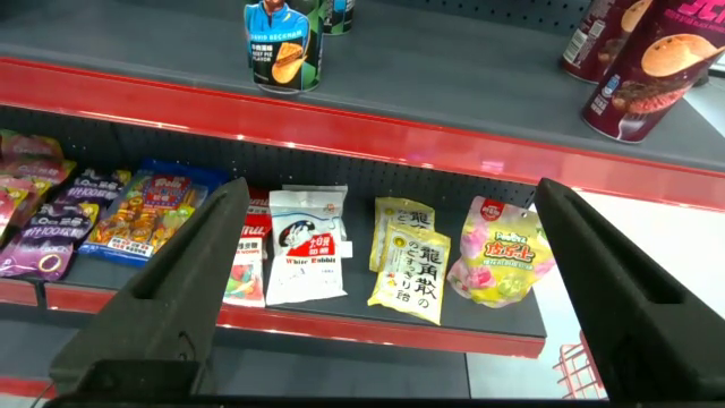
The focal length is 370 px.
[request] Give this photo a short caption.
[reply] Gripper facing store shelves of packaged snacks
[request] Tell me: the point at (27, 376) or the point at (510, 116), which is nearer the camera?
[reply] point at (510, 116)
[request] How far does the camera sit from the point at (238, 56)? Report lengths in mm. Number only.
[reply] 375
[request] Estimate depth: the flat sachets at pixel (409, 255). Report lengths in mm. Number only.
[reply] 725
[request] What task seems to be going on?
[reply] Picking or stocking shelf snacks
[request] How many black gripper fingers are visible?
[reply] Two
